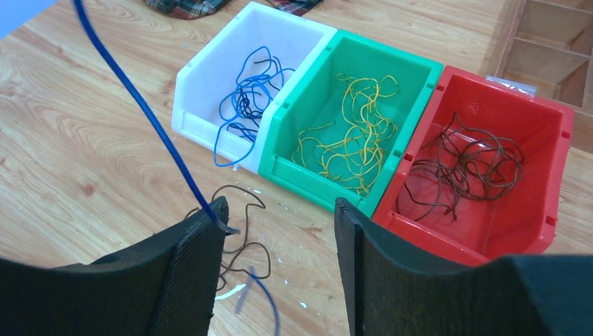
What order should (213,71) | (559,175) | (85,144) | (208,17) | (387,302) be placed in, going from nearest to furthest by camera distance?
(387,302), (559,175), (213,71), (85,144), (208,17)

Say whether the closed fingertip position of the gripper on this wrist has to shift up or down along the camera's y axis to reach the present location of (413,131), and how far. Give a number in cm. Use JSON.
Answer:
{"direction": "up", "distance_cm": 5.0}

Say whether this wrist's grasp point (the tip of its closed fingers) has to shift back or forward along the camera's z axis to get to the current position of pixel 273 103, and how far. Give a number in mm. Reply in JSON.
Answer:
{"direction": "forward", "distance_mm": 141}

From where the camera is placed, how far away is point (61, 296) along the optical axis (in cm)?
4.6

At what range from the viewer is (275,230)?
12.30 inches

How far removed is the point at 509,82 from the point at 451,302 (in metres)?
0.319

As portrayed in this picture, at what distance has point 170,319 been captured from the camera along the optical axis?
79 mm

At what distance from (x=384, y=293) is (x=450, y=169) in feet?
0.981

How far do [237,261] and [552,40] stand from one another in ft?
1.672

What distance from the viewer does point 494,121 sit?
0.306m

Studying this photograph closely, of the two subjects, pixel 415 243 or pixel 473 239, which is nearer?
pixel 415 243

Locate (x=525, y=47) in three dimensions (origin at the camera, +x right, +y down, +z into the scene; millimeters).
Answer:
(283, -144, 363)

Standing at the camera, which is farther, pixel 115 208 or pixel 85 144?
pixel 85 144

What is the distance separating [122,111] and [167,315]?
1.302ft

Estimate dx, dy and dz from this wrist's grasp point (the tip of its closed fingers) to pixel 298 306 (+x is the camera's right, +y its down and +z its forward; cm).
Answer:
(1.0, 11.0, 12.7)

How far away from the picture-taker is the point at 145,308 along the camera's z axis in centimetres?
6.5

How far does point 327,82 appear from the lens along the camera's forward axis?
34.9cm

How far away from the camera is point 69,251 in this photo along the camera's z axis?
31.3 cm

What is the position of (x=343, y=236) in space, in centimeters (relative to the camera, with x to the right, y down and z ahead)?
(2.0, 2.8, 11.9)

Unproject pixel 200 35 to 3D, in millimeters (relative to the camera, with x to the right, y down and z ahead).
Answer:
(-146, -204, 467)

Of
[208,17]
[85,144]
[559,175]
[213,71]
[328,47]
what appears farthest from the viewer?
[208,17]

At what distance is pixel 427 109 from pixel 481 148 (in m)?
0.107

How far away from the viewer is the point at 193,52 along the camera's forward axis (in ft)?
1.473

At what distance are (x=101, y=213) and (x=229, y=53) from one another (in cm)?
23.3

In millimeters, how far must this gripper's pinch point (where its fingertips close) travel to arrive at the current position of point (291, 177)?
147

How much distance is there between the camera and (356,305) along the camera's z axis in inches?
3.82

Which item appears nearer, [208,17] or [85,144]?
[85,144]
